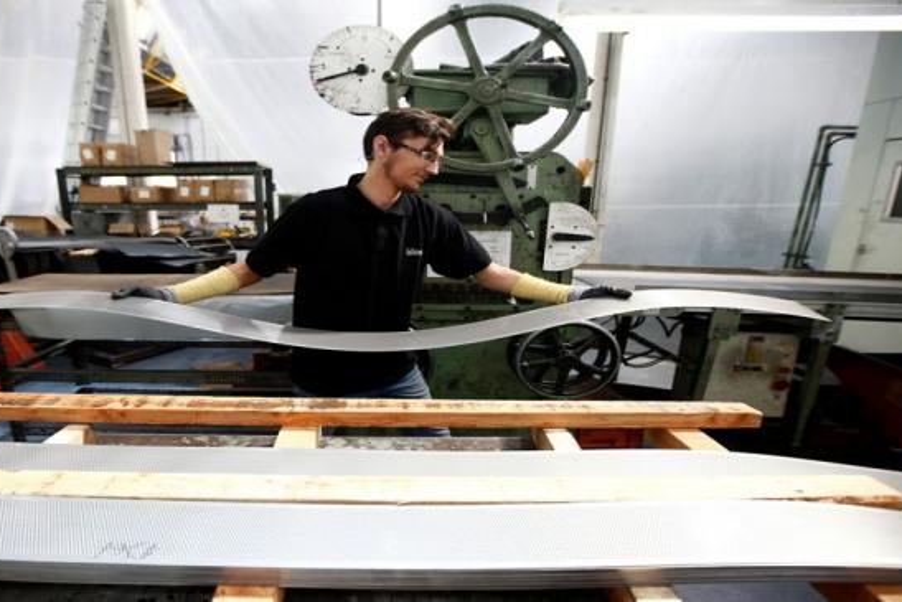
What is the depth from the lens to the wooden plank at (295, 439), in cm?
85.3
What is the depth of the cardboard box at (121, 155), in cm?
333.4
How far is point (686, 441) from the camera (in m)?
0.916
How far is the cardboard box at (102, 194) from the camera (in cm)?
340.6
